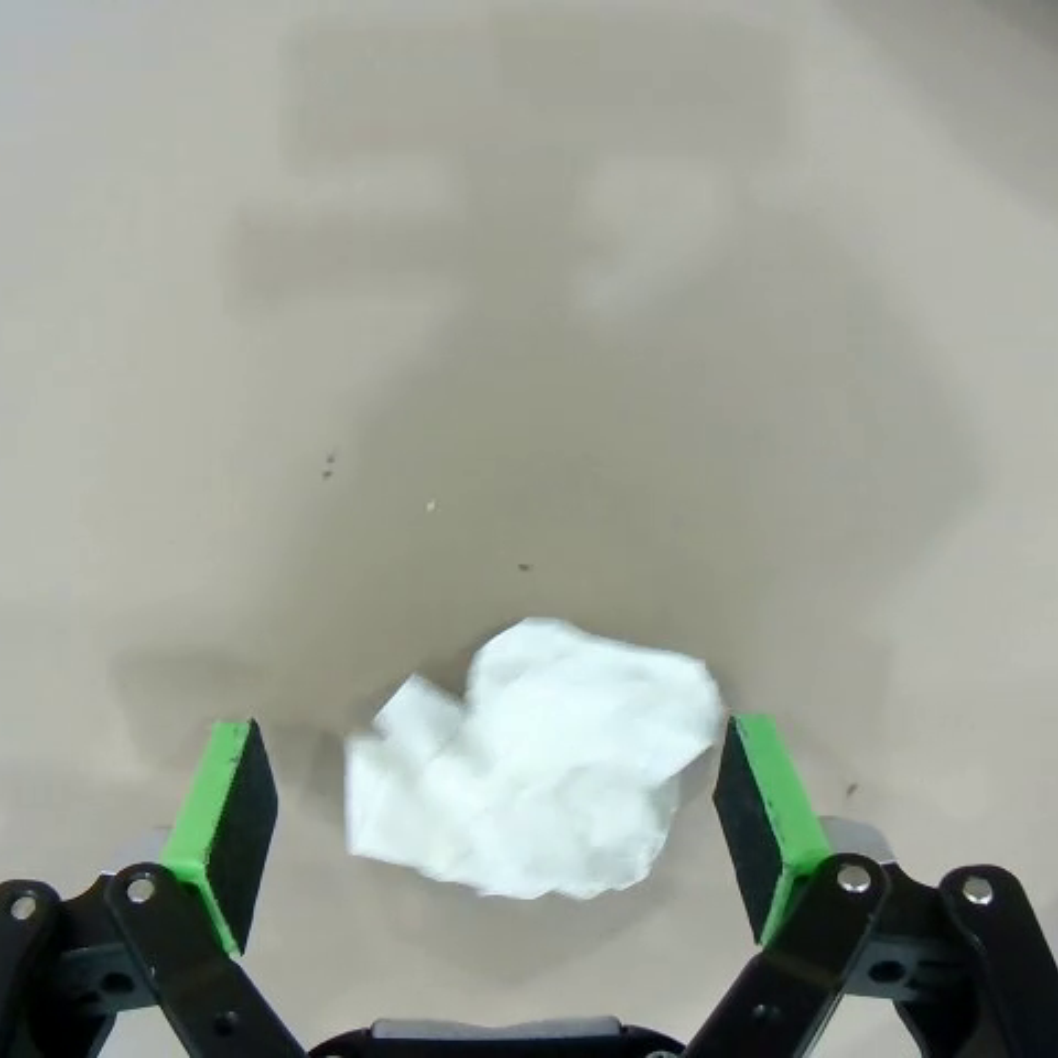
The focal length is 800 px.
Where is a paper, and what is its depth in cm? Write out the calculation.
Pixel: (532, 787)
Opposite edges: (375, 716), (676, 800)
Size in the image = √((676 - 375)² + (800 - 716)²) = 313 px
Real size ≈ 5.6 cm
Distance from the camera = focal length · real size / size in the image = 800 · 5.6 / 313 = 14.3 cm
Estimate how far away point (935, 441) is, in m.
0.128
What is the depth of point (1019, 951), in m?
0.077
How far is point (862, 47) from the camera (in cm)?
10.2
